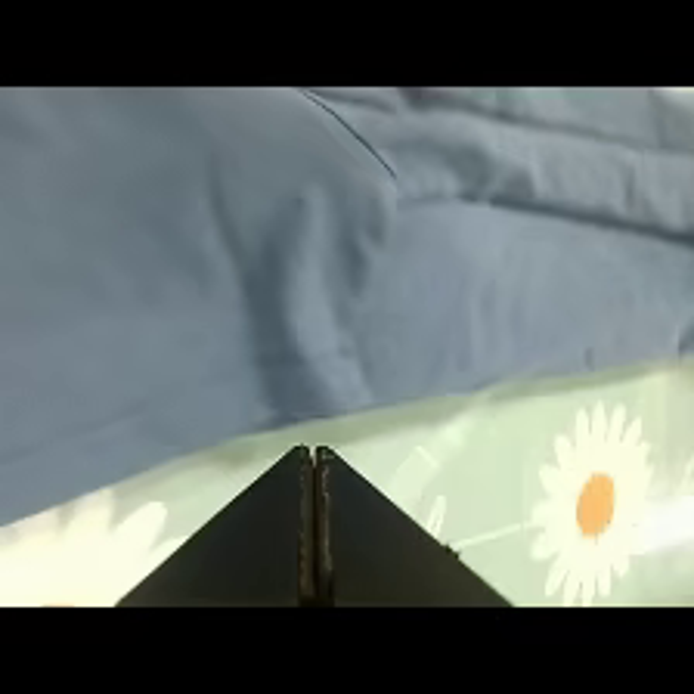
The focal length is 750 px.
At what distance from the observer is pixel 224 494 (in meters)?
0.28

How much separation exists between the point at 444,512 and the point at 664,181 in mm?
251

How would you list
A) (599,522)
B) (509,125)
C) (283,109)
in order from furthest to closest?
(599,522), (509,125), (283,109)

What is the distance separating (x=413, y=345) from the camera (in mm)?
335

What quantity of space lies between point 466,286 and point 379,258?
5.6 cm

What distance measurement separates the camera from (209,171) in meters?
0.27

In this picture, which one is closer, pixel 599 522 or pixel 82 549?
pixel 82 549

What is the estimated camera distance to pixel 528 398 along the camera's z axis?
38.7cm

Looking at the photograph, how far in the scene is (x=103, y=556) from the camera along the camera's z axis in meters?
0.25

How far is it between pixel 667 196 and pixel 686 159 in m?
0.03

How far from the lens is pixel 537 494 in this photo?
397mm

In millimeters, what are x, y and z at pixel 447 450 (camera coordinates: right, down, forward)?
(59, 44, 353)

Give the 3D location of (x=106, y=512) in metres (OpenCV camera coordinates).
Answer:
(-0.073, 0.052, 0.252)

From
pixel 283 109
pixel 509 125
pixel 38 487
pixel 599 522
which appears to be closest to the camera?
pixel 38 487

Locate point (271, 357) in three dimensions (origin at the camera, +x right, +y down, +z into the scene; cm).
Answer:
(-2.0, 0.0, 28.9)

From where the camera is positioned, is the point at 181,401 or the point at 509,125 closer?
the point at 181,401

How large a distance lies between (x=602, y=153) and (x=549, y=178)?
49mm

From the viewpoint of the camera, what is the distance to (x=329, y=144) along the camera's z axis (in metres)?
0.30

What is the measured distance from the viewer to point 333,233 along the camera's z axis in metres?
0.30

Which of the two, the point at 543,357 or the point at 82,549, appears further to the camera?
the point at 543,357

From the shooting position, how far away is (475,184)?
0.35 metres

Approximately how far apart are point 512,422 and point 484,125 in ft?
0.48

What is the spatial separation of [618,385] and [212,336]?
0.885ft
